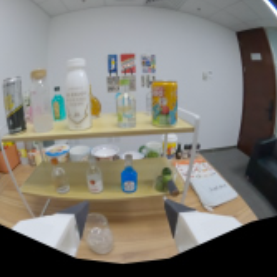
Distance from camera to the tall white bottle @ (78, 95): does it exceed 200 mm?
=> Yes.
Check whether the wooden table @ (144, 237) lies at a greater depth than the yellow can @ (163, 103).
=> Yes.
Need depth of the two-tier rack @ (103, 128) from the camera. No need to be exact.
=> ~291 mm.
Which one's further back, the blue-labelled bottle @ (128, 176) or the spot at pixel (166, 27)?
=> The spot at pixel (166, 27).
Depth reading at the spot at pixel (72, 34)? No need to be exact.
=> ~1561 mm.
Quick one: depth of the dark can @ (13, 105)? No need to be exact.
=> ~235 mm.
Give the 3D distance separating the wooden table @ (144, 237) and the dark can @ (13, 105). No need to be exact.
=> ~507 mm.
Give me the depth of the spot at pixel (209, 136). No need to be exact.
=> ~2451 mm.
